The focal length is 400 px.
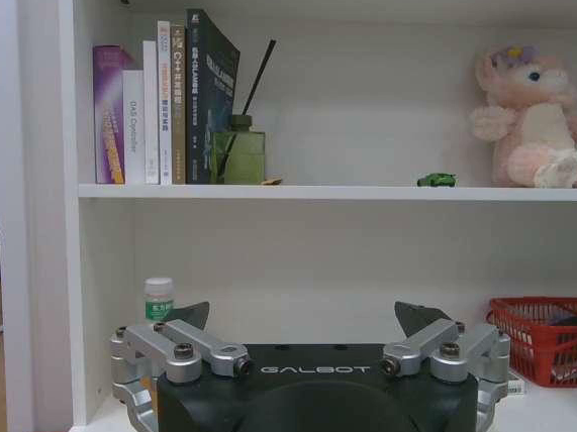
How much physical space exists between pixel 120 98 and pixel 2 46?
35.5cm

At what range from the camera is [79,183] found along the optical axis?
535 millimetres

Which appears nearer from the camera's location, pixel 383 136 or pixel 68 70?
pixel 68 70

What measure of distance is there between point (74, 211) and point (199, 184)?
0.175 m

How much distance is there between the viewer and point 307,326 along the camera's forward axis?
0.814 meters

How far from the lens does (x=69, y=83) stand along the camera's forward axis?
20.31 inches

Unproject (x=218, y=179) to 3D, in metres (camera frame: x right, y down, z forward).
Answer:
(-0.112, -0.059, 0.641)

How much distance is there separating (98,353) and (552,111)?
2.811ft

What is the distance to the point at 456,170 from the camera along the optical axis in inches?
31.79

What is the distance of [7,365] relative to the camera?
29.70 inches

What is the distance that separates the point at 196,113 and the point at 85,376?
0.411 m

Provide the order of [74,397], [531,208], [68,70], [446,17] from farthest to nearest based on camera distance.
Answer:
[531,208] > [446,17] > [74,397] > [68,70]

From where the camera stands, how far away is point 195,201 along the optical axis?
778 mm

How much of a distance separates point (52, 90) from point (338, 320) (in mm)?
720

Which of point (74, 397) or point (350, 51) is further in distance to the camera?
point (350, 51)

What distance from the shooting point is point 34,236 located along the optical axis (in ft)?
2.521

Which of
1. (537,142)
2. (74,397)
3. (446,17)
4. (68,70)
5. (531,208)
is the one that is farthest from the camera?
(531,208)

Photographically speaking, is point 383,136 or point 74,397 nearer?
point 74,397

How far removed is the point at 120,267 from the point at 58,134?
0.971 feet

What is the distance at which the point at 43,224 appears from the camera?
30.24 inches

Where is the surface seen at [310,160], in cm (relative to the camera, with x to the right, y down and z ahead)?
(4.4, -10.9, 79.1)

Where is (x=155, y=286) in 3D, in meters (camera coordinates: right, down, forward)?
(-0.185, 0.098, 0.548)

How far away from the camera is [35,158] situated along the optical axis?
29.84 inches
